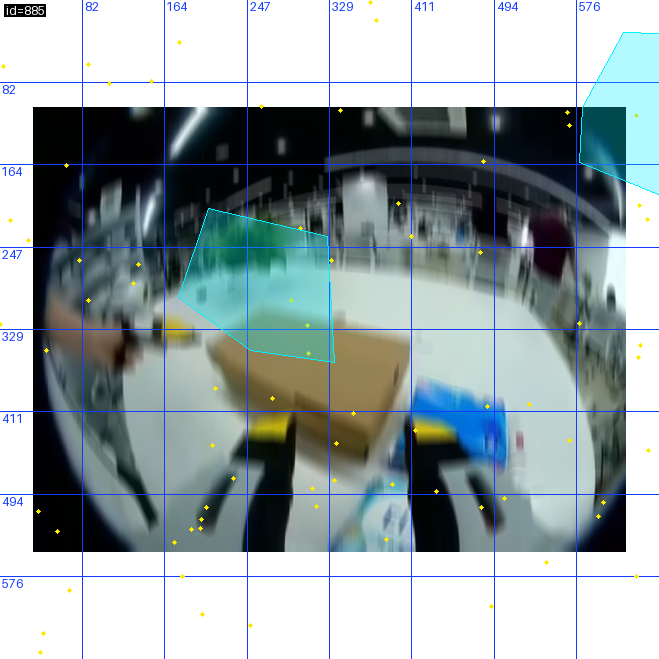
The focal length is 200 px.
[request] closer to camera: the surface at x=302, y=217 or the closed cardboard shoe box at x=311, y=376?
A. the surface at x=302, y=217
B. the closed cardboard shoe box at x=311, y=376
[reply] B.
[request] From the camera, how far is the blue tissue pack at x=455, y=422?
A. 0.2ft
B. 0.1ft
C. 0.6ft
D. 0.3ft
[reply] C.
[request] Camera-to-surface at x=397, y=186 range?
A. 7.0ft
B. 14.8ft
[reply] B.
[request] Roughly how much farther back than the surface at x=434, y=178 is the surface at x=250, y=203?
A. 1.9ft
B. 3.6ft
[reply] B.
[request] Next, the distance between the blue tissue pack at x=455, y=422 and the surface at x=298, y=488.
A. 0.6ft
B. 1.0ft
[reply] A.
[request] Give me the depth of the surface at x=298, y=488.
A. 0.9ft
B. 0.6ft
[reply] B.
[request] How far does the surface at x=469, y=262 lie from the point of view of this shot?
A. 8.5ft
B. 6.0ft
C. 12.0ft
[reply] B.
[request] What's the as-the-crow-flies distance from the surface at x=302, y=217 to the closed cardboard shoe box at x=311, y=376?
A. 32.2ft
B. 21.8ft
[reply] B.
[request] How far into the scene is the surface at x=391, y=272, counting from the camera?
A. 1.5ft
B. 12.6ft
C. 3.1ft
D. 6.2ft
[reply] C.
